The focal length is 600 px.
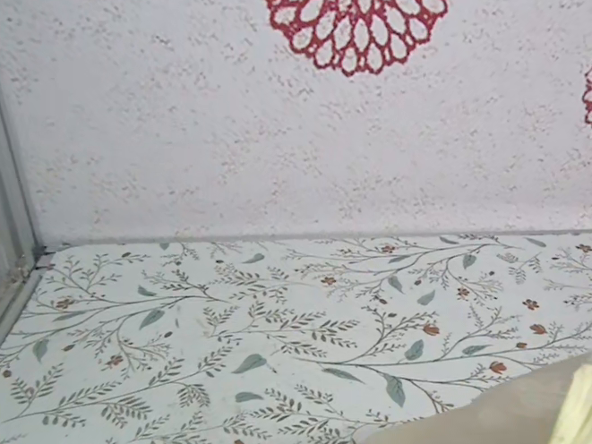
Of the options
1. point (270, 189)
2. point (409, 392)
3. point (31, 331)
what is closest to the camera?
point (409, 392)

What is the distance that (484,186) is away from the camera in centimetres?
72.4

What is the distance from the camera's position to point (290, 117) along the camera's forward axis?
2.254ft

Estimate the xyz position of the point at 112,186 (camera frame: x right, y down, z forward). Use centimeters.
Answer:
(-19.8, -3.3, 72.1)

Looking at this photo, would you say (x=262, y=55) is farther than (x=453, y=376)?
Yes

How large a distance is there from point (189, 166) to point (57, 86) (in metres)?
0.145

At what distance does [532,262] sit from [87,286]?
462mm

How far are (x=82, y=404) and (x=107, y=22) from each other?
350 millimetres

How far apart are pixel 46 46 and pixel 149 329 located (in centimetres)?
28.8

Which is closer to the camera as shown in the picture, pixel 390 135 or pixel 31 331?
pixel 31 331

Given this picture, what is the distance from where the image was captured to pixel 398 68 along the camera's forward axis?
664mm

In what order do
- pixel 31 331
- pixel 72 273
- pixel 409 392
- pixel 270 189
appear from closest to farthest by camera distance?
1. pixel 409 392
2. pixel 31 331
3. pixel 72 273
4. pixel 270 189

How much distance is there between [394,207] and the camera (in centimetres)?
73.4

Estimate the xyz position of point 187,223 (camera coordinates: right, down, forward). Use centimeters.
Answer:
(-12.1, 0.5, 74.0)

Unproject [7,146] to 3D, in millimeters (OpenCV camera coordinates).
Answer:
(-288, -69, 684)

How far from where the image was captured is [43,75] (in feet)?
2.193

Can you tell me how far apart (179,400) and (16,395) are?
0.416 ft

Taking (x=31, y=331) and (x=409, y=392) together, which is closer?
(x=409, y=392)

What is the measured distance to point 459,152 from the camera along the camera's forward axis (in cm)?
70.5

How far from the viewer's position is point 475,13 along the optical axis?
25.12 inches

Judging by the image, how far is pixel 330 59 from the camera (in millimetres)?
659

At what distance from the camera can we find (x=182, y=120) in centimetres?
68.8

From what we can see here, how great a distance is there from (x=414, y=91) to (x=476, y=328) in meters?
0.267
